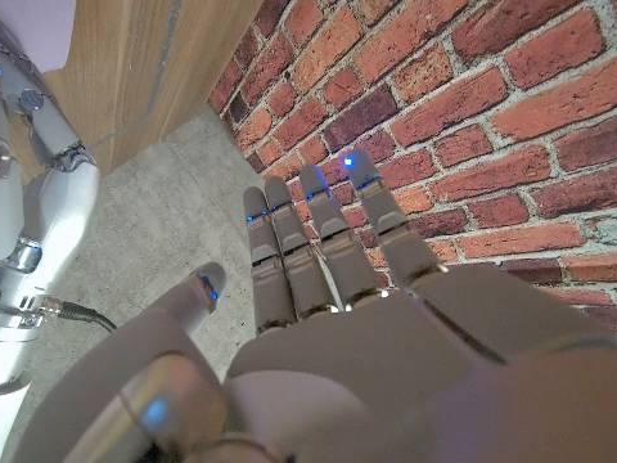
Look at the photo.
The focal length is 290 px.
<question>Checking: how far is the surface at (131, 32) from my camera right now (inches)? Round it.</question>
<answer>around 13 in</answer>
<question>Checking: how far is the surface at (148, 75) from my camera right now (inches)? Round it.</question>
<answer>around 18 in</answer>
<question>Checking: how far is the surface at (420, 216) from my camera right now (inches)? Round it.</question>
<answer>around 27 in</answer>
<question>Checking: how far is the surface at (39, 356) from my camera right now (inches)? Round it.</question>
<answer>around 23 in</answer>
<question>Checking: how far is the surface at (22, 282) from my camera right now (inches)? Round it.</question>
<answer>around 7 in</answer>
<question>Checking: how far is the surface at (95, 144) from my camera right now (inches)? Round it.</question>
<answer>around 20 in</answer>
